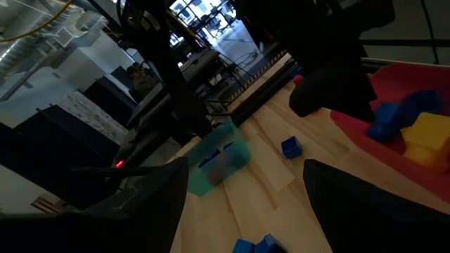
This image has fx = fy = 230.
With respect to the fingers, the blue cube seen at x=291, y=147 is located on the right.
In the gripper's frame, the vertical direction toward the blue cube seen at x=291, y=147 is down.
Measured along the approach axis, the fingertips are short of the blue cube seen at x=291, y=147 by 29.5 centimeters.
